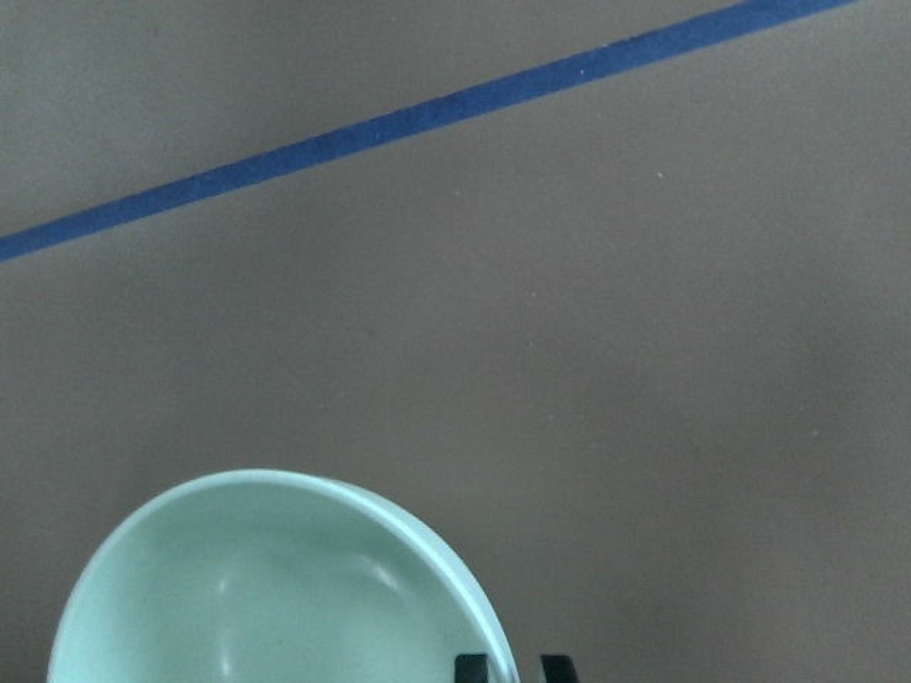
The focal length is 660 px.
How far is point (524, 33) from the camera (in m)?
0.214
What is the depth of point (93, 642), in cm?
18.8
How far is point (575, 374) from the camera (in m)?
0.204
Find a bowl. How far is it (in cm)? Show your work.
Pixel: (248, 575)
Endpoints: (81, 576), (471, 576)
Size in pixels = 471 - 81 = 390 px
Physical size ≈ 11.0 cm
Depth = focal length · physical size / size in pixels = 660 · 11.0 / 390 = 18.6 cm
